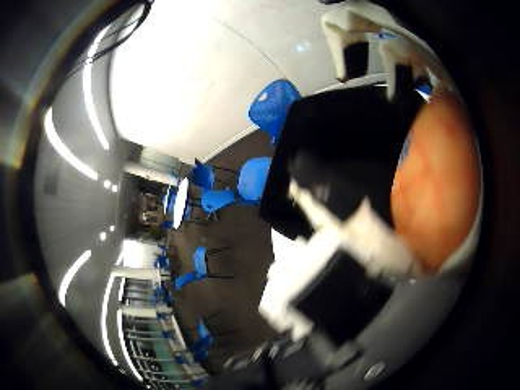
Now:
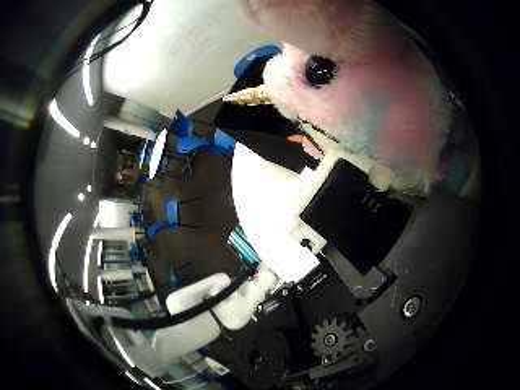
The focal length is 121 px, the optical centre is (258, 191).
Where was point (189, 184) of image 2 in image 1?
[215, 232]
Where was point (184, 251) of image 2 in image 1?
[213, 300]
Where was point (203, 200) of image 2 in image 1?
[232, 250]
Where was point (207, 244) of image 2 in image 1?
[239, 296]
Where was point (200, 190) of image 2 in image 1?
[228, 239]
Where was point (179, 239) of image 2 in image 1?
[208, 288]
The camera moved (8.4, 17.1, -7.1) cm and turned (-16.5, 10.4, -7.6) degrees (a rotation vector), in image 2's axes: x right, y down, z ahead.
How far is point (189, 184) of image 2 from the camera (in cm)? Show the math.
Match in image 1: (215, 232)
Lens distortion: too large to triangulate
Depth by eye ≈ 232.4 cm
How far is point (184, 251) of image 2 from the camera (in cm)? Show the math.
Match in image 1: (213, 300)
Lens distortion: too large to triangulate
Depth by eye ≈ 216.8 cm
